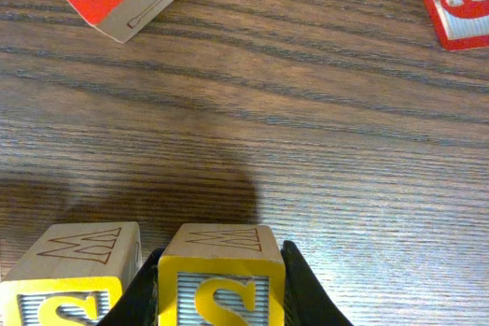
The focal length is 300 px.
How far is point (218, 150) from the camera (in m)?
0.104
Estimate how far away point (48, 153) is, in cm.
9.9
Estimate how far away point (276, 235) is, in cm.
11.3
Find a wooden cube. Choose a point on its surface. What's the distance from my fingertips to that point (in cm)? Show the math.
Where the fingertips would meet: pixel (213, 265), depth ≈ 9.5 cm
Wooden cube: pixel (221, 265), depth ≈ 7.2 cm
Forward = object depth − fingertip depth = 7.2 − 9.5 = -2.3 cm
Right of the fingertips ≈ 0.2 cm
Down from the fingertips ≈ -0.8 cm
Straight-line distance = √(forward² + right² + down²) = √((-2.3)² + 0.2² + (-0.8)²) = 2.4 cm
